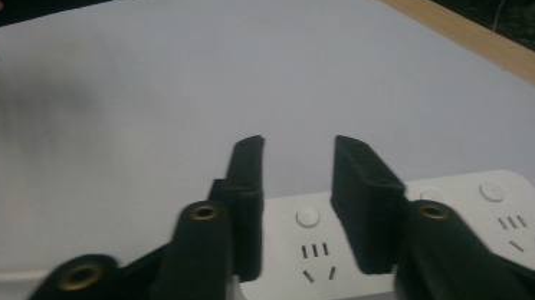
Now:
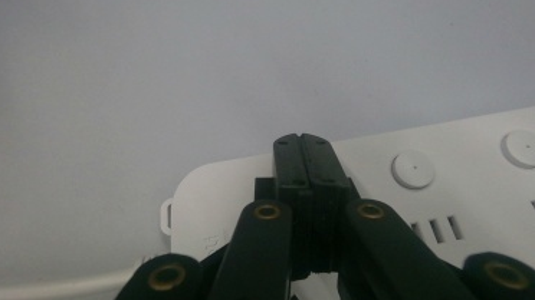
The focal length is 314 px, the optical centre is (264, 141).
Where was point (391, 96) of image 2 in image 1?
hidden
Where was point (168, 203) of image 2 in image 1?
hidden
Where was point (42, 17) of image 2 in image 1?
[136, 106]
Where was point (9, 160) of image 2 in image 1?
[117, 195]
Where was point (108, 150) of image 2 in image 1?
[183, 192]
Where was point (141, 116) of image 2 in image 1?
[204, 173]
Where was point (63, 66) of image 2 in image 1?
[151, 138]
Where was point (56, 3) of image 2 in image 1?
[145, 97]
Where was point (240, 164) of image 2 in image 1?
[274, 200]
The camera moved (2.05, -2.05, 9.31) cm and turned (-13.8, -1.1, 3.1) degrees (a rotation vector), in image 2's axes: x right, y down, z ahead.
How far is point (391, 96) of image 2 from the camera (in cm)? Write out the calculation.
Same point in image 1: hidden, so can't triangulate
Estimated depth ≈ 16.5 cm
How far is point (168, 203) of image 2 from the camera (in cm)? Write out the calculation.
Same point in image 1: hidden, so can't triangulate
Estimated depth ≈ 13.7 cm
